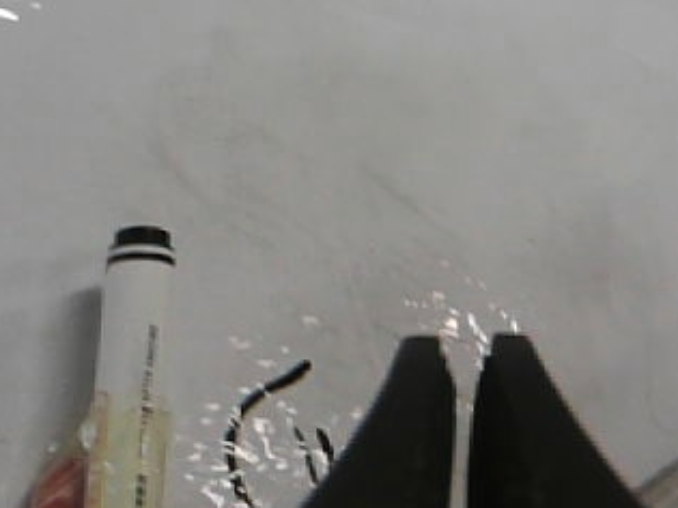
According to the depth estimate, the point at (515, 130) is 40.7 cm from the camera.
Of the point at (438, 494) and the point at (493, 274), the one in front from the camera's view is the point at (438, 494).
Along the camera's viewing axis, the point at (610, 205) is 43.4 cm out.
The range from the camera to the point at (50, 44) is 29.0 cm.
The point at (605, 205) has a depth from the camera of 43.2 cm.
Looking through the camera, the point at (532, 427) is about 9.3 cm away.
